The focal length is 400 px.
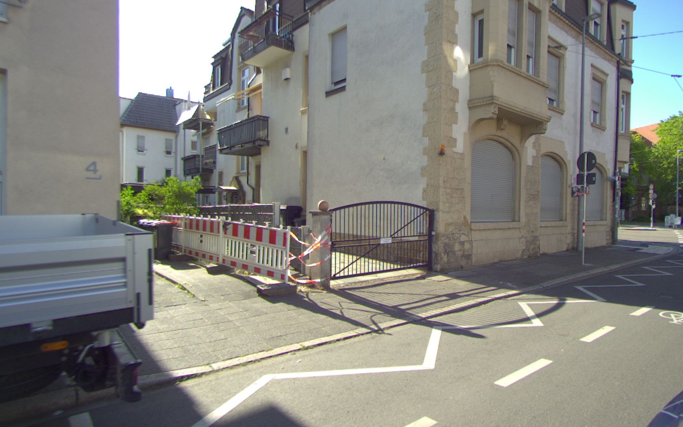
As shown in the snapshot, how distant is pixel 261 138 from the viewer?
17.3 m

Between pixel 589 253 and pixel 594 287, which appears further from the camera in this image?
pixel 589 253

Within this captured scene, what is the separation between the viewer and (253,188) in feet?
69.9

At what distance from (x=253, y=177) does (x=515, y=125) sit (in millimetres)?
13866

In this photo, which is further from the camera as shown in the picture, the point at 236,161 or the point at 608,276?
the point at 236,161

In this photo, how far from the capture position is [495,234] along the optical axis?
11.3 metres

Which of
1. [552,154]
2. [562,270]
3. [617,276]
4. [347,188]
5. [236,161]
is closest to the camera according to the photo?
[617,276]

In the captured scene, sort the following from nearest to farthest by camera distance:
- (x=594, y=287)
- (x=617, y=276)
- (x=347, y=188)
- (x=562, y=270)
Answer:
(x=594, y=287), (x=617, y=276), (x=562, y=270), (x=347, y=188)

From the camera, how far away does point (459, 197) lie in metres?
10.2

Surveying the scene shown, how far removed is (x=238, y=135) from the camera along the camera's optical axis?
1856 centimetres

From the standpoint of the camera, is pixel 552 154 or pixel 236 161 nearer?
pixel 552 154

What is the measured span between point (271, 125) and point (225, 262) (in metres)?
10.0

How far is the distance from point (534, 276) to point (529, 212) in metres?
4.00

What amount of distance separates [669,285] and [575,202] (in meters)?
7.87

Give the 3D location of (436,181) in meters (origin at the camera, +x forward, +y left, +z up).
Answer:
(9.90, -2.34, 0.77)

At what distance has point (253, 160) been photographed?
21509mm

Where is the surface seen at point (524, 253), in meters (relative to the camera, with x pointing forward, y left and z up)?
(12.33, -5.69, -1.18)

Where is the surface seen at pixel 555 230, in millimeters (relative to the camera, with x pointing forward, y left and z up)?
(14347, -7745, -599)

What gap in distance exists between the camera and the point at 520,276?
30.2 feet

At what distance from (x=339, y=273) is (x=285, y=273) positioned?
48.0 inches

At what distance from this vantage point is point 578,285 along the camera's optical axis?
823 cm

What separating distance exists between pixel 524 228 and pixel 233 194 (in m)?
16.3

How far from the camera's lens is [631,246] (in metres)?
16.3
